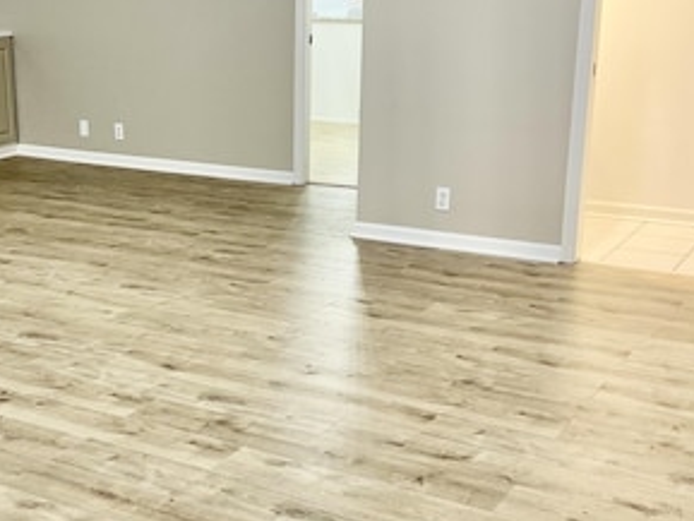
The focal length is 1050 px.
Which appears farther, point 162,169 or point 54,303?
point 162,169

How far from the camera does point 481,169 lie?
5.50 m

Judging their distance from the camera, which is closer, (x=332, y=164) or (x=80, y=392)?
(x=80, y=392)

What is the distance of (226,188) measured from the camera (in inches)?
276

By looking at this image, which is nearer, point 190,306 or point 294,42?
point 190,306

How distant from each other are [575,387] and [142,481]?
5.38ft

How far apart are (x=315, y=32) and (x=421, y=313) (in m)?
5.91

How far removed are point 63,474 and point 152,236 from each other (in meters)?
2.86

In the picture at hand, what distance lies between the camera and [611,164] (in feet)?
21.3

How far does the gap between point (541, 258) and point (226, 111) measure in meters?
2.70

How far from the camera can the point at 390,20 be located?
18.0 feet

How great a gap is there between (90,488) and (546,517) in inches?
49.5

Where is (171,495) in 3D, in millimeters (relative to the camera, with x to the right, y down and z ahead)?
(-492, 660, 2919)

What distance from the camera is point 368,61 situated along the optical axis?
5575mm

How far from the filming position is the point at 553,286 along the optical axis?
16.6 feet

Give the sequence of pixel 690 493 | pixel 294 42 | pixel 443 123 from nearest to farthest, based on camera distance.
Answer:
pixel 690 493 < pixel 443 123 < pixel 294 42

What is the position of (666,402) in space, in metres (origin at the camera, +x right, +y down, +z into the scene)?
(1.07, 0.48, 3.76)

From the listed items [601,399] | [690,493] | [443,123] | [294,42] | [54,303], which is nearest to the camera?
[690,493]

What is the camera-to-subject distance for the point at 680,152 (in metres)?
6.31

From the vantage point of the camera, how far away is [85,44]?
7.61m

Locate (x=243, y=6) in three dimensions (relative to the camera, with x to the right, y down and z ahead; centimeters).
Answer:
(-69, -170, 699)

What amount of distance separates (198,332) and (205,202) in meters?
2.44

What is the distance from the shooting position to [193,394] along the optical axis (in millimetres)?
3625
